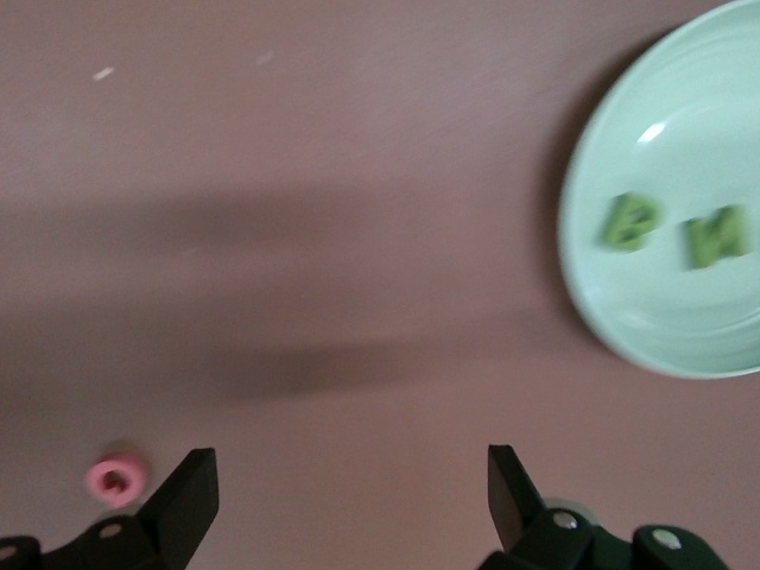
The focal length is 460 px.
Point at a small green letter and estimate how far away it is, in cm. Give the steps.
Pixel: (634, 216)
Edge pixels: (621, 250), (643, 197)
Size in pixels = sqrt((643 - 621)**2 + (250 - 197)**2) = 57 px
Physical size ~ 3.1 cm
Depth = focal length * physical size / size in pixels = 460 * 3.1 / 57 = 25.0 cm
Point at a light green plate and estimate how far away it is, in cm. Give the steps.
Pixel: (671, 137)
Edge pixels: (659, 42), (659, 371)
Size in pixels = 371 - 42 = 329 px
Physical size ~ 17.3 cm
Depth = focal length * physical size / size in pixels = 460 * 17.3 / 329 = 24.2 cm
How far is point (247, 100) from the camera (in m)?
0.235
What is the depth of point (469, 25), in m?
0.230
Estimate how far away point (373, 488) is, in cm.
30.6
